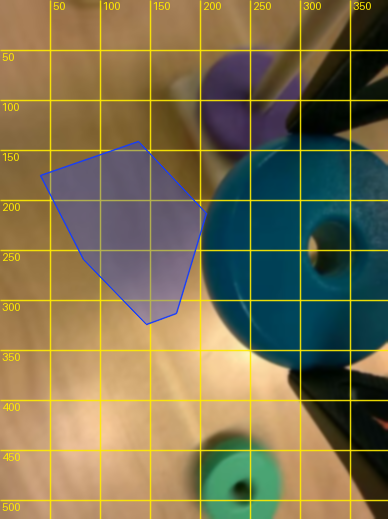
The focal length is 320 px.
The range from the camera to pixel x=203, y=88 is 204 mm.
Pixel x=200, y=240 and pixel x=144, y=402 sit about 119 mm from each other.
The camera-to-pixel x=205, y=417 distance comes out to 223 mm.
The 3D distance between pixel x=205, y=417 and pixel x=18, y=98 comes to 258 mm.
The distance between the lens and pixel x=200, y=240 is 232 mm.
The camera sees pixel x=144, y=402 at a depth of 216 mm.
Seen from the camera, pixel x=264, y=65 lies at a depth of 209 mm.
